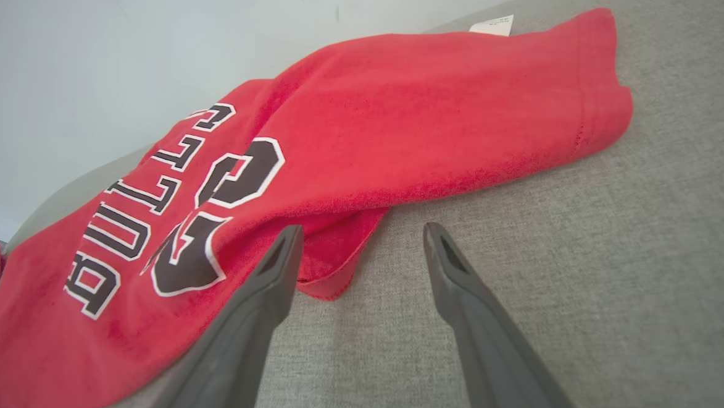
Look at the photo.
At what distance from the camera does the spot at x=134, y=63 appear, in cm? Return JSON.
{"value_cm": 47.9}
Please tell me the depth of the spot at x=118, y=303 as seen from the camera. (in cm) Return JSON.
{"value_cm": 17.6}
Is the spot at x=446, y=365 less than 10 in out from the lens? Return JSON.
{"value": true}
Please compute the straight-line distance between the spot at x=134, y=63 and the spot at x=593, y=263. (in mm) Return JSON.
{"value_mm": 618}
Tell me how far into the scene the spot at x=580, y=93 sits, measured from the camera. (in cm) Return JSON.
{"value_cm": 13.9}
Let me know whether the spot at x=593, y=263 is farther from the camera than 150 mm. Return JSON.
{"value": false}
